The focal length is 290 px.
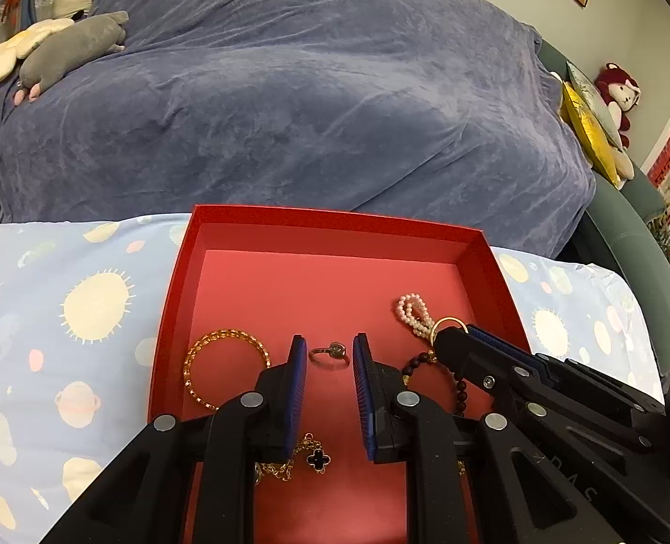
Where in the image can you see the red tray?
[176,287]

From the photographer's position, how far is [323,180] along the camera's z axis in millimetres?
637

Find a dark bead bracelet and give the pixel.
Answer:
[461, 391]

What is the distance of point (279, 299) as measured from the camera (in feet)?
0.691

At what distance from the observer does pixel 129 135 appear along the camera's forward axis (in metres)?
0.487

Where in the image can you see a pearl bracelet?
(412, 313)

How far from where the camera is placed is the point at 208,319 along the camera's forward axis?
7.42 inches

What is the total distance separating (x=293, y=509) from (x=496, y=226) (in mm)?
864

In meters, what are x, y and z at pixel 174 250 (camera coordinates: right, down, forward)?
(-0.133, -0.018, 0.214)

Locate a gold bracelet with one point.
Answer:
(225, 368)

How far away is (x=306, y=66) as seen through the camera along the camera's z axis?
0.554 meters

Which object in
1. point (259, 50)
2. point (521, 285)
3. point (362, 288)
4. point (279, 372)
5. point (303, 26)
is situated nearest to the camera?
point (279, 372)

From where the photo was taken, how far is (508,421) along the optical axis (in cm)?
6.3

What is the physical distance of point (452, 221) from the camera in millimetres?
741

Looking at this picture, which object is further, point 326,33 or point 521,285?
point 326,33

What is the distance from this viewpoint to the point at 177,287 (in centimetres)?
15.7

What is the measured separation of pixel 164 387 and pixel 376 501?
145 millimetres

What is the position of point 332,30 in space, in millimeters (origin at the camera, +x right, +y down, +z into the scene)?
(-6, -760, 674)

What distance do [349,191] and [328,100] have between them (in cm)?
21.8

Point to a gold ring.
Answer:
(445, 322)

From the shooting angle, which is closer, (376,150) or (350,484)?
(350,484)

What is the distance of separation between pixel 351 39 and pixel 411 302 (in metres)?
0.890

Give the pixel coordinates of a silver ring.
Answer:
(330,355)
